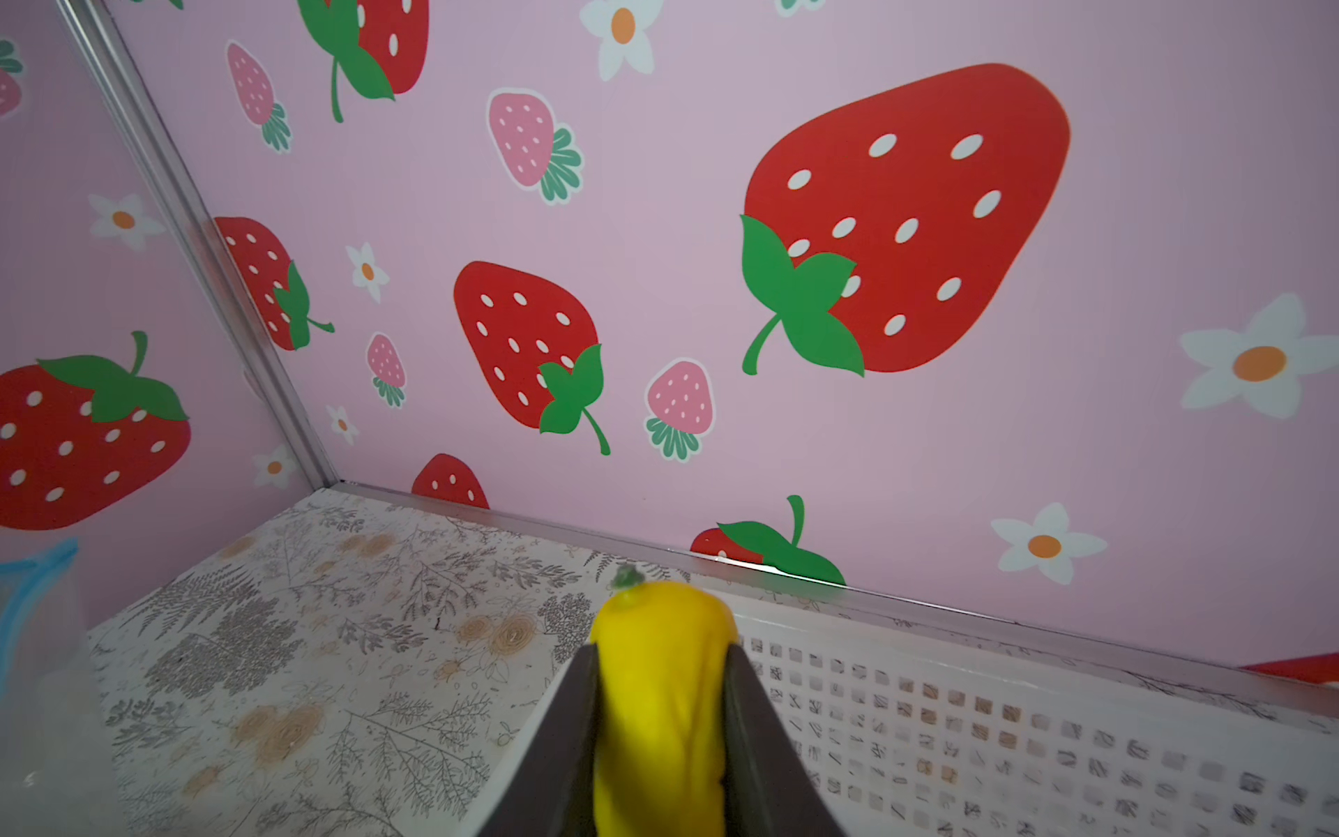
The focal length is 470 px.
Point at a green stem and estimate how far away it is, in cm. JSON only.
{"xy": [755, 347], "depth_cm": 37.2}
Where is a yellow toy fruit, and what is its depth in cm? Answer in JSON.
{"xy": [662, 632], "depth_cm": 8.5}
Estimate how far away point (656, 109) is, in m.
0.333
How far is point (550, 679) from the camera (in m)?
0.368
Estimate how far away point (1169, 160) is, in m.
0.237
